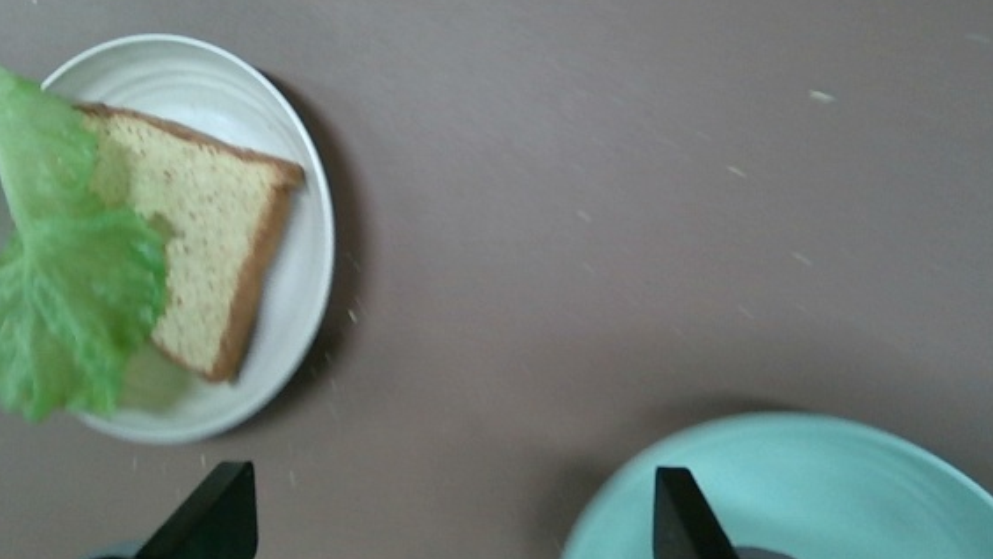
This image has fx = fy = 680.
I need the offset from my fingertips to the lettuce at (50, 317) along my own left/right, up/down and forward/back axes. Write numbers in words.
twenty centimetres to the left, zero centimetres up, sixteen centimetres forward
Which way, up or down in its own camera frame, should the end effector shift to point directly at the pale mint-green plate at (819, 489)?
down
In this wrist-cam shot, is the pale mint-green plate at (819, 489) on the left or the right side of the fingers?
right
